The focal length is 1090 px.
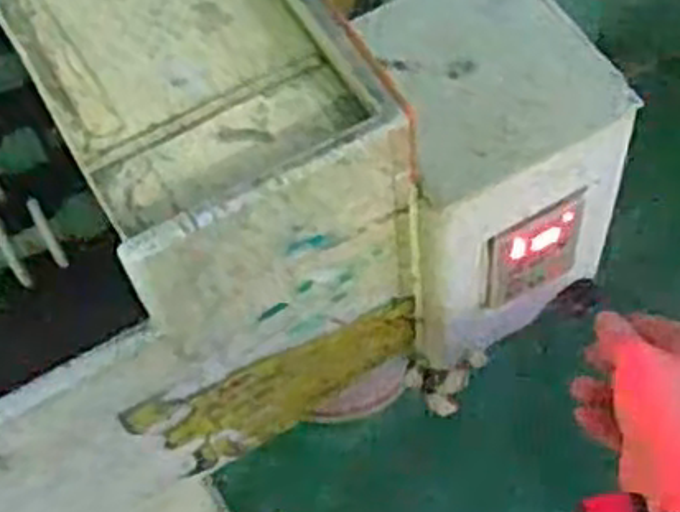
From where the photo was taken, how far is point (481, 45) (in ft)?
1.880

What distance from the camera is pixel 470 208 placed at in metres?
0.558

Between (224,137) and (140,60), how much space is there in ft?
0.210

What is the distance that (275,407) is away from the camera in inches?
25.89

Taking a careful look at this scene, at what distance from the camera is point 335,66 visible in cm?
51.2

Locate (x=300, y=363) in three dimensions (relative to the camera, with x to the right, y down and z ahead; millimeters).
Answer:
(-22, 61, 628)

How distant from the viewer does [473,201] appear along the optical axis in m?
0.552

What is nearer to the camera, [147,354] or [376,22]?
[147,354]

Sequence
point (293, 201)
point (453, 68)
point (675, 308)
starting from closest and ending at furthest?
point (293, 201) → point (453, 68) → point (675, 308)

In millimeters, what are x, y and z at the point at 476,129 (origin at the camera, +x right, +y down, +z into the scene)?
(69, -64, 548)

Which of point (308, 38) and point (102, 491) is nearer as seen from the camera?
point (308, 38)

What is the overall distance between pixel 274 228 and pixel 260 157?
3.2cm

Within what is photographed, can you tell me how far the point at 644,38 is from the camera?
5.278 feet

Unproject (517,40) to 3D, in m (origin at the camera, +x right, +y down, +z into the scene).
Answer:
(0.093, -0.113, 0.568)

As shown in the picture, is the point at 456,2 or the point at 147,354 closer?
the point at 147,354

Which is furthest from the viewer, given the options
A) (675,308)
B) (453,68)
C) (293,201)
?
(675,308)

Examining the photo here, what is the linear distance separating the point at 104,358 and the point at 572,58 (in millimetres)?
276

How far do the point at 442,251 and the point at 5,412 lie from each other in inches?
9.21

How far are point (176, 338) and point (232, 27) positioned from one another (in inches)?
6.02

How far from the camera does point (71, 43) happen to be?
53.5 cm

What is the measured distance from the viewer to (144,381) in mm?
553

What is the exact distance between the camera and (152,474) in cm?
63.7

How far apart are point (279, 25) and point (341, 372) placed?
234mm
